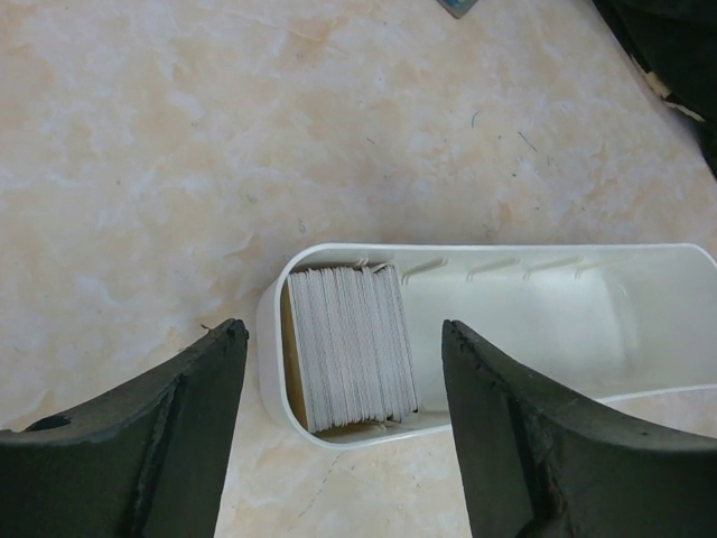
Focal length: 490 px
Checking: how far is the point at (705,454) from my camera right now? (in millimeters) 43 mm.
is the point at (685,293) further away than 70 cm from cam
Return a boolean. False
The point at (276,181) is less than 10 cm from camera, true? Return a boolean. False
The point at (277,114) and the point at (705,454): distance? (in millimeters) 339 mm.
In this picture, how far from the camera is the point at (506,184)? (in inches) 16.2 in.
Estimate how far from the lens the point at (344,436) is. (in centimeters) 25.4 cm.
